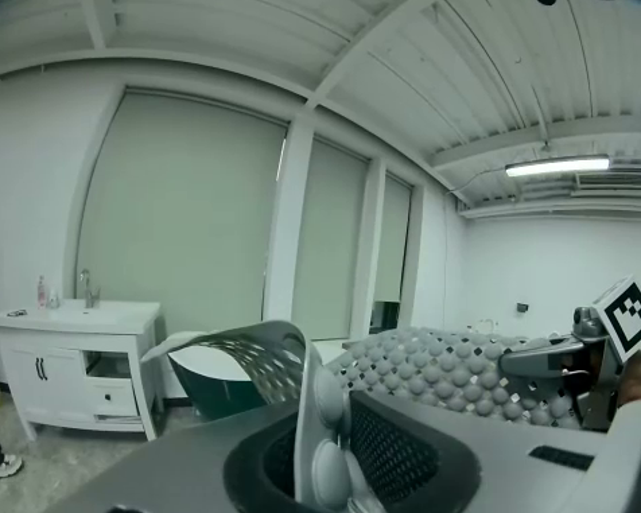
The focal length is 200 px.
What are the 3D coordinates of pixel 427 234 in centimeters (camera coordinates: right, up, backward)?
(148.0, 33.7, -262.7)

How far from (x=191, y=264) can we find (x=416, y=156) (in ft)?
8.64

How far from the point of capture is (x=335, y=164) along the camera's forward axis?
2164mm

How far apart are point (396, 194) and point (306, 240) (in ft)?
4.83

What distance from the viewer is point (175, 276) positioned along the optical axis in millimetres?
1421

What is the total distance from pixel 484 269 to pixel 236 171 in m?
3.78

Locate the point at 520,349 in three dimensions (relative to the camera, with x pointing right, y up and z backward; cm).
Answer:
(25.4, -11.0, -16.9)

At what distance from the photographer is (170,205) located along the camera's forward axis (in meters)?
1.42

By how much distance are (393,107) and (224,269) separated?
7.314 feet

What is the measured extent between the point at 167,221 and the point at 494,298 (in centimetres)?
429.2

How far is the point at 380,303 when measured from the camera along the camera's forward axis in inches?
108.72

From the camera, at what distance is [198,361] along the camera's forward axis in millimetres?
1111

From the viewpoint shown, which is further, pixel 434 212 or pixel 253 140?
pixel 434 212

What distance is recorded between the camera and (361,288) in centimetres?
214.6

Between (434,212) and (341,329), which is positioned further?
(434,212)

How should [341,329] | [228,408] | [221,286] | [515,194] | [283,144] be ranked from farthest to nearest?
[515,194] → [341,329] → [283,144] → [221,286] → [228,408]

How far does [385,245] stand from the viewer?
249.0 centimetres

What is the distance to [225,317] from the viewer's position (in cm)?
158.5

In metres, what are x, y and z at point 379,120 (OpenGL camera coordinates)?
(0.581, 1.465, -1.955)

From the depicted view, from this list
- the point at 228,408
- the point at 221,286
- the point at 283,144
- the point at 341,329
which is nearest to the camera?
the point at 228,408

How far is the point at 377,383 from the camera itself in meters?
0.29

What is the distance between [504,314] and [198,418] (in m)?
4.11
